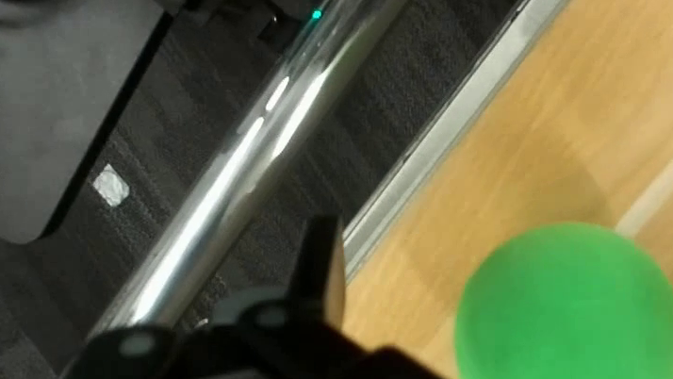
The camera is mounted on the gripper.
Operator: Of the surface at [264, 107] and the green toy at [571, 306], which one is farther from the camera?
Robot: the surface at [264, 107]
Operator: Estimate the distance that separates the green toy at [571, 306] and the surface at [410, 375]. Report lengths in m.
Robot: around 0.077 metres
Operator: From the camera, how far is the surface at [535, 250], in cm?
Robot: around 16.4 centimetres
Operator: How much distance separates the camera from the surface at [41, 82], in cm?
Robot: around 39.0 centimetres
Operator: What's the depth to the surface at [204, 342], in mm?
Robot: around 114 millimetres
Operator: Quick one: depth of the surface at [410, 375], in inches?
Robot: around 3.4 inches
